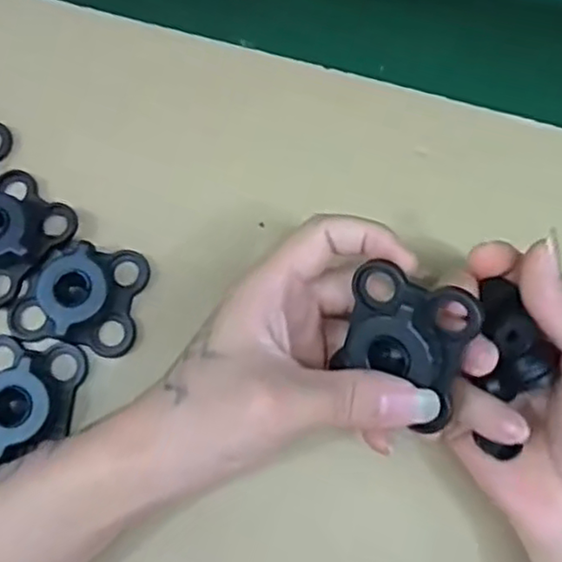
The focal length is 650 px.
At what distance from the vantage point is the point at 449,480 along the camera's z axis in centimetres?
31.0

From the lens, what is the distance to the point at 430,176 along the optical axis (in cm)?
34.2

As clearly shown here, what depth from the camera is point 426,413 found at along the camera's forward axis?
24.1 centimetres

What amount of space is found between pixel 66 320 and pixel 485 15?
30.7cm

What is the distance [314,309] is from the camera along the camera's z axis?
277 millimetres

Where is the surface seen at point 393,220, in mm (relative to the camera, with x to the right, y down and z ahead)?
(57, -33, 338)

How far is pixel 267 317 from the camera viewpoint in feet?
0.817

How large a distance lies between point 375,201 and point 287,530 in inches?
6.46

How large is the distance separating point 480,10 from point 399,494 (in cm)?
28.6

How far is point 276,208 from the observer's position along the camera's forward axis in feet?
1.096

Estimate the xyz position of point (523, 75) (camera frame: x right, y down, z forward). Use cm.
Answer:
(14.5, -12.5, 38.9)

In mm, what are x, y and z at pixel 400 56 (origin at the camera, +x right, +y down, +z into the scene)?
(71, -135, 382)

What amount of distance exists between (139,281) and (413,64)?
0.680ft

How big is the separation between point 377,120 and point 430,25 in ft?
0.323

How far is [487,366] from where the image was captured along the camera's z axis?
0.857 feet

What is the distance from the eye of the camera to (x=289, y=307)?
25.8 centimetres

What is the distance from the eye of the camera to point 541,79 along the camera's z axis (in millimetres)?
390

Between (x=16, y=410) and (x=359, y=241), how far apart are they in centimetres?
16.8
